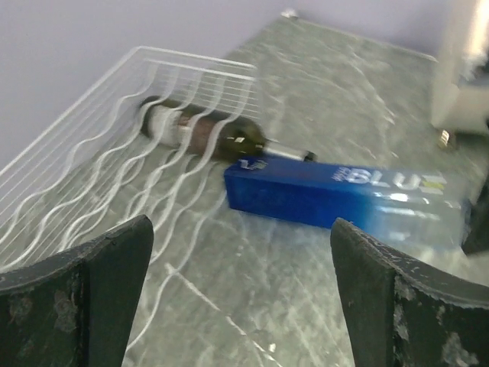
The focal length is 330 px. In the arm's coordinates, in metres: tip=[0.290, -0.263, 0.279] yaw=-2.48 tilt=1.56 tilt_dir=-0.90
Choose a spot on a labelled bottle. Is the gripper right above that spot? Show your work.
Labelled bottle: pixel (242, 141)
Where the gripper would land: (285, 354)
Gap right in the image ≈ -0.045 m
Gap up in the image ≈ 0.267 m
Image right, in the arm's axes = (cos(yaw), sin(yaw)) = (cos(-2.48), sin(-2.48)) = (-0.789, -0.614)
Image up, in the arm's axes = (-sin(yaw), cos(yaw)) = (0.614, -0.789)
Move = gap right × image right + gap up × image up = -0.045 × (-0.789, -0.614) + 0.267 × (0.614, -0.789) = (0.199, -0.183) m
Goal = tip + move = (0.290, -0.263) + (0.199, -0.183) = (0.489, -0.446) m
Length of the move = √(0.199² + (-0.183)²) = 0.270 m
Lined up (within 0.02 m)? 0.270 ≥ 0.02, so no
